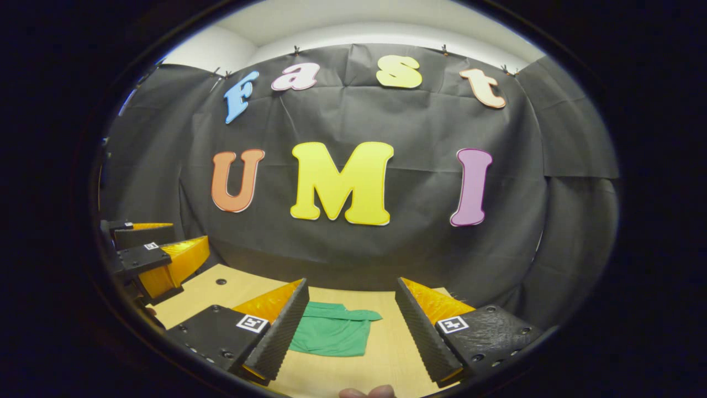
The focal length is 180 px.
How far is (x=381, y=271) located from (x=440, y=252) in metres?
0.214

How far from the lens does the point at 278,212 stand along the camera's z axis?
55.8 cm

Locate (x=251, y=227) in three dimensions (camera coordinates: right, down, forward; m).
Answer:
(-0.386, 0.101, 0.579)

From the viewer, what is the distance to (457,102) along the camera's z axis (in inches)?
17.26

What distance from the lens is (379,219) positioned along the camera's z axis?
522 mm

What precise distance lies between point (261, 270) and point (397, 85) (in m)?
0.938

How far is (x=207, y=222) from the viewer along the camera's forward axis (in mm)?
605

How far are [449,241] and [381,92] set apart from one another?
616 millimetres

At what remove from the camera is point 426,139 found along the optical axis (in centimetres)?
47.8

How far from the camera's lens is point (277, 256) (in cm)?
58.2

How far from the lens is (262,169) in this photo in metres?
0.545

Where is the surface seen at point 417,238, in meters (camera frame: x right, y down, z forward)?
(0.201, 0.125, 0.525)

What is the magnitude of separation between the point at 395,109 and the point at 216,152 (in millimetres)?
739

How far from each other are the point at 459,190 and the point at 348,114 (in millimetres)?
446

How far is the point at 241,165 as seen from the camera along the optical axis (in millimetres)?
554

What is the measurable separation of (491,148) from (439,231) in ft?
1.262

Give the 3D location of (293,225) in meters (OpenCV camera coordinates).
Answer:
(-0.201, 0.081, 0.559)

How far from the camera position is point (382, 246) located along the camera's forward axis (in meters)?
0.538
